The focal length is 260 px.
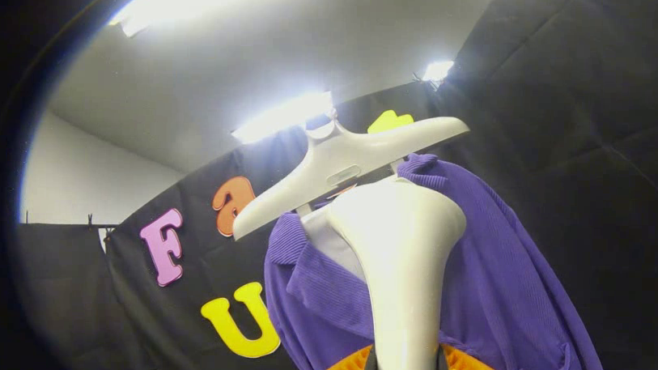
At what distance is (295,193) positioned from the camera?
0.37m

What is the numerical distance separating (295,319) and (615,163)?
2.489 ft

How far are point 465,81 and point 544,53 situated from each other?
1.430ft

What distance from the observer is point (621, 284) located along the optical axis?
318 millimetres

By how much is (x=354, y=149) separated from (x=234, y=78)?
228.5 cm

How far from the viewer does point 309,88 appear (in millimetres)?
2831

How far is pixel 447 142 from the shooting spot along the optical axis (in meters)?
0.36

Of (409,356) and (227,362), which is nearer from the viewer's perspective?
(409,356)

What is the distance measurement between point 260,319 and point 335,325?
2.365 ft

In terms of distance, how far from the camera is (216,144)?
312.3cm

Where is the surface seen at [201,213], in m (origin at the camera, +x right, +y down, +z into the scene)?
(-0.539, 0.104, 1.009)

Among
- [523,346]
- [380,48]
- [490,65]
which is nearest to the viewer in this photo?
[523,346]

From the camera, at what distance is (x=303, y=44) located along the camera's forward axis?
201.4cm

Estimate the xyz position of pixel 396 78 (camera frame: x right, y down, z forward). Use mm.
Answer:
(745, -1592, 3097)

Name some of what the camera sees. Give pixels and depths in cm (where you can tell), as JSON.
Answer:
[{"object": "white garment steamer", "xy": [400, 276], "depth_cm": 11.8}, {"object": "white hanger", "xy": [347, 159]}, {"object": "purple ribbed shirt", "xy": [501, 292], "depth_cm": 21.9}]

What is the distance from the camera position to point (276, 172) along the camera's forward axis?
1.05 metres

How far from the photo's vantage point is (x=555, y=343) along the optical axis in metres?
0.17

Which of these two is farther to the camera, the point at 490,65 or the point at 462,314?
the point at 490,65
